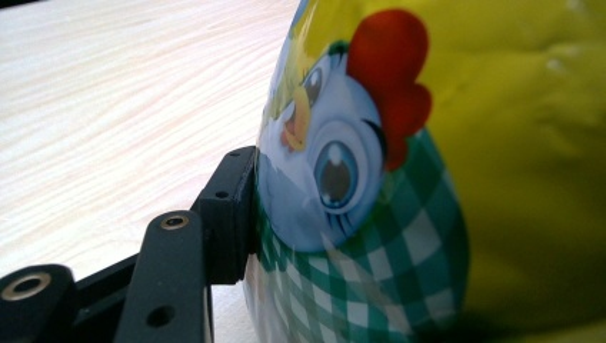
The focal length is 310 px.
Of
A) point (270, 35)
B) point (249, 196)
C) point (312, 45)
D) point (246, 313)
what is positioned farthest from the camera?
point (270, 35)

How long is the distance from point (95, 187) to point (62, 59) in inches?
6.51

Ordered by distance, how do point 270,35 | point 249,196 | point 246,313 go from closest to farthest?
point 249,196 < point 246,313 < point 270,35

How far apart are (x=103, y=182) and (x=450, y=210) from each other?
20.3cm

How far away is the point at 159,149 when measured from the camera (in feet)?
0.683

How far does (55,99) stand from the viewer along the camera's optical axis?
238 millimetres

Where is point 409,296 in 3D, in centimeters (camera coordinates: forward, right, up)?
(5.2, 1.8, -2.1)

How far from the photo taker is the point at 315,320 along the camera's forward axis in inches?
2.69

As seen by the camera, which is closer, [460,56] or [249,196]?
[460,56]

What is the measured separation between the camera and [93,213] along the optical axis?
0.574ft

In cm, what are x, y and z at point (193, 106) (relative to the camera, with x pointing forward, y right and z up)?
(23.8, -8.3, 5.0)

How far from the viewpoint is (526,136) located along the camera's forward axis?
1.60 inches

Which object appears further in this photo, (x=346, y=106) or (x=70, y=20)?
(x=70, y=20)

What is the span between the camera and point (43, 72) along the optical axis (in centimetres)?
26.0

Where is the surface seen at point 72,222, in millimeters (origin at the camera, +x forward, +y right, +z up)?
(171, -128, -29)

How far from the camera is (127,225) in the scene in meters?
0.171

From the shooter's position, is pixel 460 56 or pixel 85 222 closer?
pixel 460 56

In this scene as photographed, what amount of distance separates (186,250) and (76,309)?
0.024m

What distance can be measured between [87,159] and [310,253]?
0.196 metres

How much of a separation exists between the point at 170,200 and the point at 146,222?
0.018 metres

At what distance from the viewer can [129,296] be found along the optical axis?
2.14 inches

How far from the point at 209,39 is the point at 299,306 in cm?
29.9

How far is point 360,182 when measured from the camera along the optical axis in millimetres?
56
